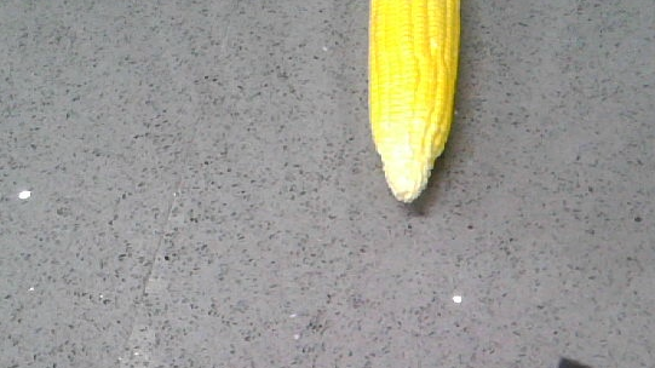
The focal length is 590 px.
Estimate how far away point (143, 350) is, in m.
0.270
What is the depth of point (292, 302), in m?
0.280
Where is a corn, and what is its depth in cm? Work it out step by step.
Position in the image: (415, 21)
Edge pixels: (369, 95), (453, 95)
Size in the image = 453 - 369 = 84 px
Physical size ≈ 4.2 cm
Depth = focal length × physical size / size in the image = 590 × 4.2 / 84 = 29.5 cm
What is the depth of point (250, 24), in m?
0.378
